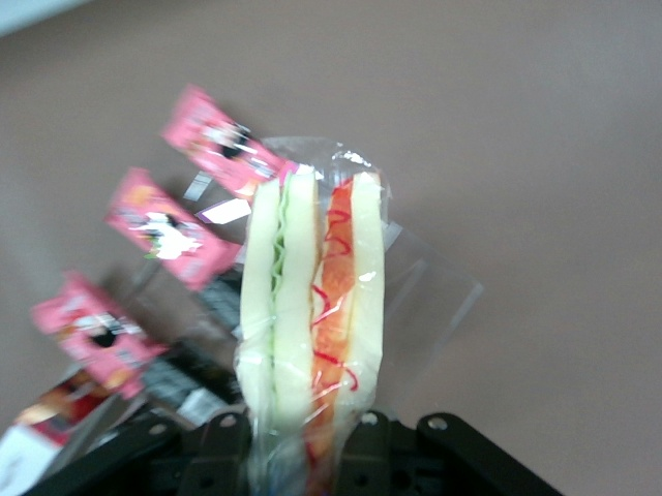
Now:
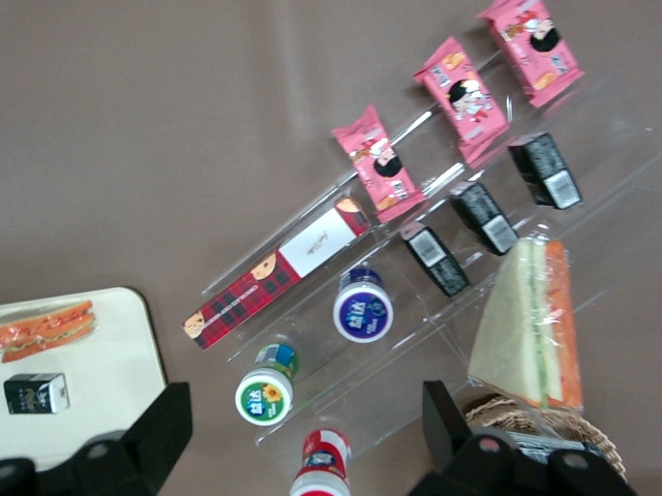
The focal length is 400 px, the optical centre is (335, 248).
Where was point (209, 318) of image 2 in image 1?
out of view
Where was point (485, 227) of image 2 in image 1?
[184, 410]
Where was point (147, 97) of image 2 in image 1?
out of view
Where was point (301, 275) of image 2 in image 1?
out of view
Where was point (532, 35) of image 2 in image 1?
[218, 145]
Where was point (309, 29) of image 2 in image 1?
[5, 190]
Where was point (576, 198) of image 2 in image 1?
hidden
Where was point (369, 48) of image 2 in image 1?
[79, 193]
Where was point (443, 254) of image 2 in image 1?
hidden
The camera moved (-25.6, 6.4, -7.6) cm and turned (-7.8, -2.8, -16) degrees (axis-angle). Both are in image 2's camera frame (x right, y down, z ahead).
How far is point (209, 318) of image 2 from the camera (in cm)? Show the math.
Same point in image 1: out of view, so can't triangulate
Depth by eye: about 44.0 cm
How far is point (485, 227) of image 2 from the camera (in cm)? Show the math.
Same point in image 1: (184, 410)
Lens distortion: small
With the camera's turn undone = (184, 410) rotated by (7.8, 2.8, 16) degrees = (182, 306)
Disparity in x = 182 - 485 = -303 px
Pixels from centre = 182 - 335 = -153 px
Depth = (focal length * move right - pixels from centre * move ahead) / disparity = (400 * (-25.6) - (-153) * (-7.6)) / (-303) = (-10240 - 1162.8) / (-303) = -11402.8 / (-303) = 37.6 cm
